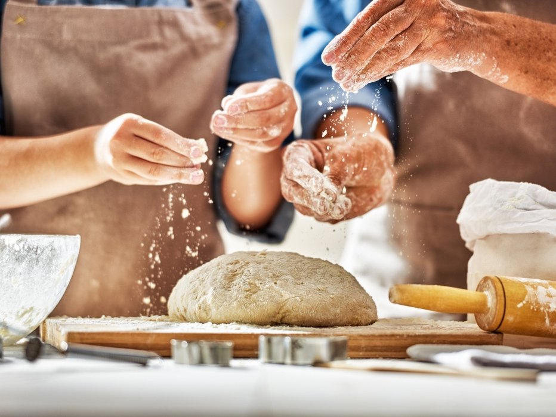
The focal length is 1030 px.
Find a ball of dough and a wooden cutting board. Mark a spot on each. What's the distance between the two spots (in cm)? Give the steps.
Ball of dough: at (272, 292), depth: about 109.2 cm
Wooden cutting board: at (248, 337), depth: about 101.6 cm
Gap across the image: about 4.5 cm
Depth gap = 109.2 - 101.6 = 7.6 cm
Total distance = sqrt(gap across the image^2 + depth gap^2) = sqrt(4.5^2 + 7.6^2) = 8.8 cm
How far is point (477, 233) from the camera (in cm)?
124.5
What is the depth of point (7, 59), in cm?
142.1
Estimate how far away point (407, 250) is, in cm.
149.0
